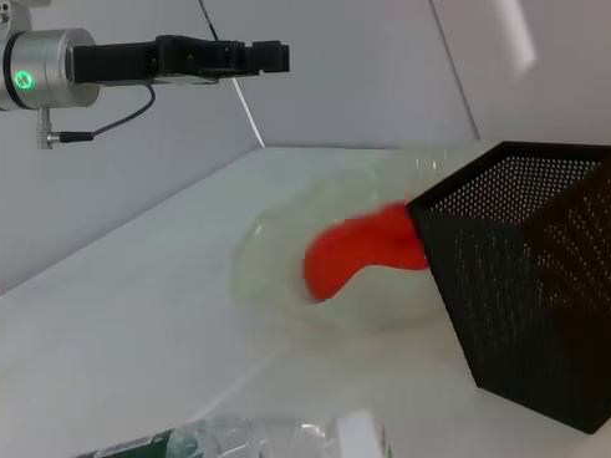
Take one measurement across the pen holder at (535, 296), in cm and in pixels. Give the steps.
True span ≈ 13.0 cm
Edges: (516, 142), (516, 402)
Span in the image = 402 - 142 = 260 px
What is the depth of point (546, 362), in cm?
34.2
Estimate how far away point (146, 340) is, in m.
0.633
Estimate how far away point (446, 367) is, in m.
0.431
